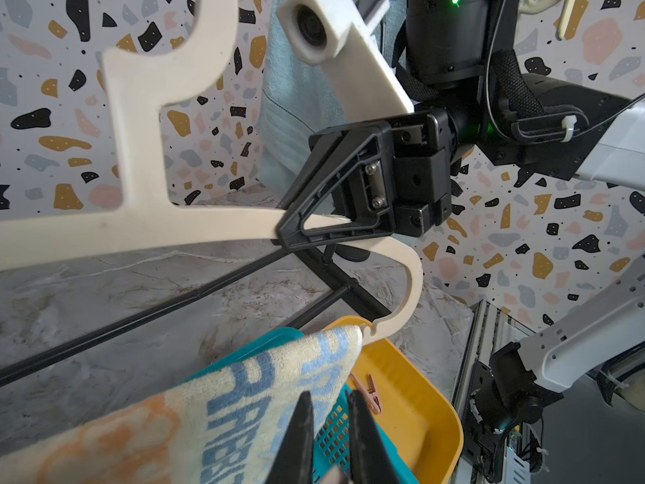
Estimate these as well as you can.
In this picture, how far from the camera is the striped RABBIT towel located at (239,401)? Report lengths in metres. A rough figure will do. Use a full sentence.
Along the camera's viewing axis, the striped RABBIT towel located at (239,401) is 0.16m out.
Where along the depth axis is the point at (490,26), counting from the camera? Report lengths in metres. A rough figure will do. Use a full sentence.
From the viewpoint of this photo, the point at (490,26) is 0.18m away.
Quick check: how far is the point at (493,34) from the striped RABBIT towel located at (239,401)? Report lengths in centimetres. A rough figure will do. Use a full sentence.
The point at (493,34) and the striped RABBIT towel located at (239,401) are 27cm apart.
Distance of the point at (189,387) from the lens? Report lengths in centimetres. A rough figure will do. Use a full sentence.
Looking through the camera, the point at (189,387) is about 14cm away.
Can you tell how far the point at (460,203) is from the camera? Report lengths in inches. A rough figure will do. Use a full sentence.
Looking through the camera, the point at (460,203) is about 27in away.
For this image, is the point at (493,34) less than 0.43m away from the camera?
yep
